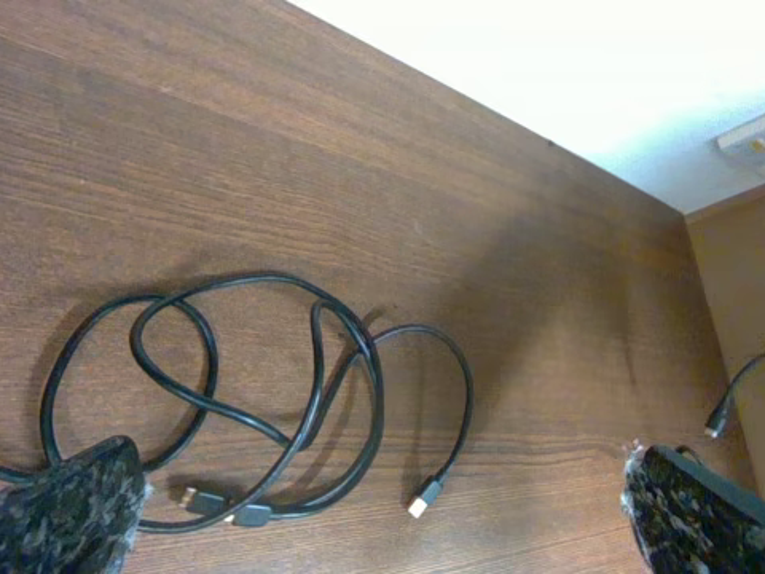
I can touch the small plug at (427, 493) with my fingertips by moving two centimetres right, twenty-four centimetres down and twenty-two centimetres forward.
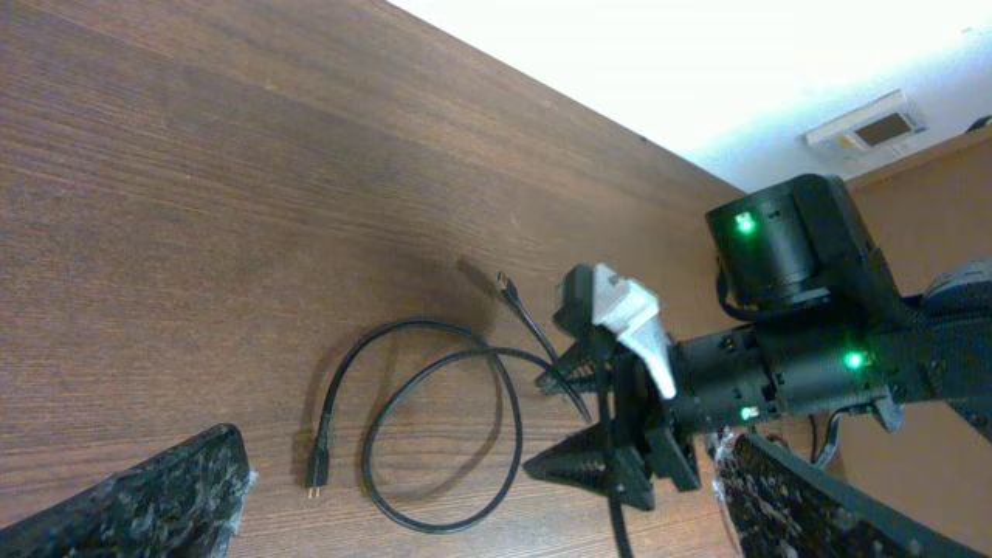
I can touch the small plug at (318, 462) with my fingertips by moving eleven centimetres left, sixteen centimetres down and sixteen centimetres forward.
